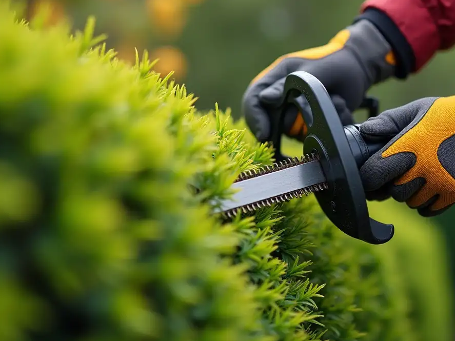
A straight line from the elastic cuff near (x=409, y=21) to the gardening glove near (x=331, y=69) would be 0.12 m long.
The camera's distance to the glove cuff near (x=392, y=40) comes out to 0.87 m.
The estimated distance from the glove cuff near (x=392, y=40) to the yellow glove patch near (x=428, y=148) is 0.22 m.
